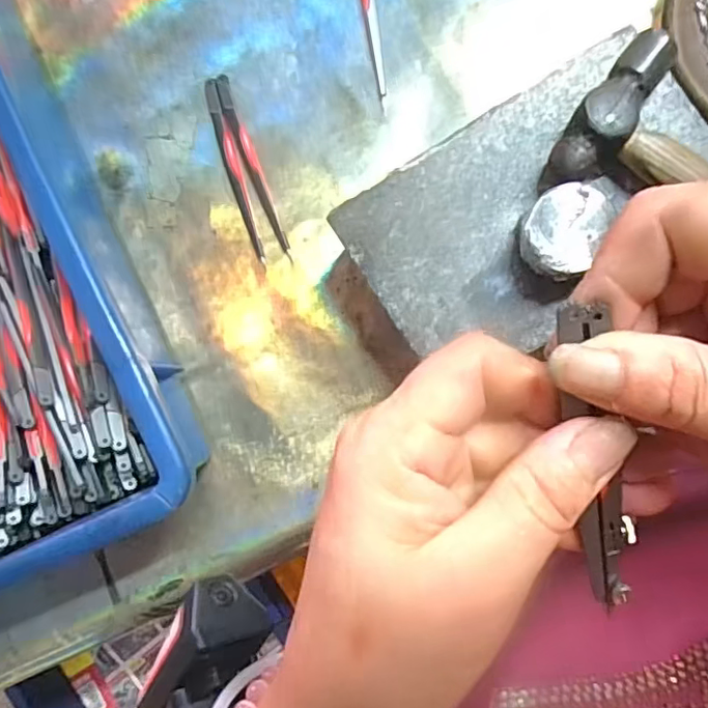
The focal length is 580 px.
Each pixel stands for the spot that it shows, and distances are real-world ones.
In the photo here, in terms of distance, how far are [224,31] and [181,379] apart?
197 millimetres

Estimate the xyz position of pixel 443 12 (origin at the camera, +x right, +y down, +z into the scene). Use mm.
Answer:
(47, -181, 308)

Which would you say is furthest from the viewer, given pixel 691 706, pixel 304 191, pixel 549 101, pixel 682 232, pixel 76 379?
pixel 304 191

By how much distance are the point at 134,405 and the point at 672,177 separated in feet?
0.790

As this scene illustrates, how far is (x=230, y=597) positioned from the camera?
9.20 inches

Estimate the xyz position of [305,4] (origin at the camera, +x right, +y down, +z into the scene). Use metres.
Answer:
(-0.027, -0.193, 0.323)

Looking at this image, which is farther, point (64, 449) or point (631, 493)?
point (64, 449)

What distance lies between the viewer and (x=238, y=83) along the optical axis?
0.326m

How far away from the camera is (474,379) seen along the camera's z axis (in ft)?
0.508

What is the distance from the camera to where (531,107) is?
24.5 centimetres

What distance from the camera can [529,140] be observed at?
0.803ft

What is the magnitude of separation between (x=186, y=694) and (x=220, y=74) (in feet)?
0.995

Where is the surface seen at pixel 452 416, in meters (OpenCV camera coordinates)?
(0.026, 0.016, 0.153)

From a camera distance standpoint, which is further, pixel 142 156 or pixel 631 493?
pixel 142 156

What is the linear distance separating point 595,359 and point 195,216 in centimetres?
25.5

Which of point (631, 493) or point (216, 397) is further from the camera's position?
point (216, 397)

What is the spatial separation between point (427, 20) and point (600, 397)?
253 mm

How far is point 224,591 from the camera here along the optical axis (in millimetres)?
233

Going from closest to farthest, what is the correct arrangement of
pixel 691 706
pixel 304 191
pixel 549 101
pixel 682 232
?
1. pixel 682 232
2. pixel 691 706
3. pixel 549 101
4. pixel 304 191

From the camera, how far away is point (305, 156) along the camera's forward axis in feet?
1.054

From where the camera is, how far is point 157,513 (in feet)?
0.844

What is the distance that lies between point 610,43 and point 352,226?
0.131 m

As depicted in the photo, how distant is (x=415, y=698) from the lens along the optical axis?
0.142m
